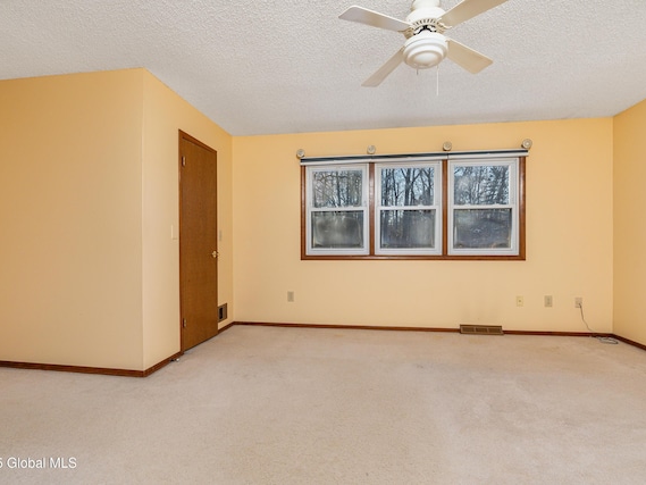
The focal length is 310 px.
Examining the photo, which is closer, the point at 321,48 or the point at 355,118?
the point at 321,48

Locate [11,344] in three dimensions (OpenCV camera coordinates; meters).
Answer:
(-2.68, 0.88, 2.72)

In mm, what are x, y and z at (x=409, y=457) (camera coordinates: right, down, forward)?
(434, 1078, 1574)

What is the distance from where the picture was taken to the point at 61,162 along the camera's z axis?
262 cm

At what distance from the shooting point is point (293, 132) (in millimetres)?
4010

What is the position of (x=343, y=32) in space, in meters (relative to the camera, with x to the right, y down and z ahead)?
(0.14, -1.39, 2.08)

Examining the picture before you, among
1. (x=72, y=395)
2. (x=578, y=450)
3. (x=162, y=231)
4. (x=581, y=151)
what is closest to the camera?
(x=578, y=450)

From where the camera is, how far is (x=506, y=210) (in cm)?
369

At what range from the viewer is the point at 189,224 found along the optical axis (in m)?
3.18

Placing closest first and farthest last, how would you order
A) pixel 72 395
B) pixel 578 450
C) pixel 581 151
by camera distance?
pixel 578 450 < pixel 72 395 < pixel 581 151

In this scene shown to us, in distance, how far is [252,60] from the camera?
2412 millimetres

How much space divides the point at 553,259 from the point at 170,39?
427 cm

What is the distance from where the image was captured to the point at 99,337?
259 centimetres

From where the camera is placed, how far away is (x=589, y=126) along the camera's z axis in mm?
3525

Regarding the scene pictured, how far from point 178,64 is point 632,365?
14.9ft

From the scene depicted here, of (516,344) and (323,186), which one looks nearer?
(516,344)

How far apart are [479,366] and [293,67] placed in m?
2.95

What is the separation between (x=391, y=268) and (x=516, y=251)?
4.73 ft

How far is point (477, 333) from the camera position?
3.63 meters

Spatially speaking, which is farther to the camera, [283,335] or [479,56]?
[283,335]

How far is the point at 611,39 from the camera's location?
7.03 ft

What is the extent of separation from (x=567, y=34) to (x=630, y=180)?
2092 mm

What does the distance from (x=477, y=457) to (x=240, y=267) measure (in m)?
3.30
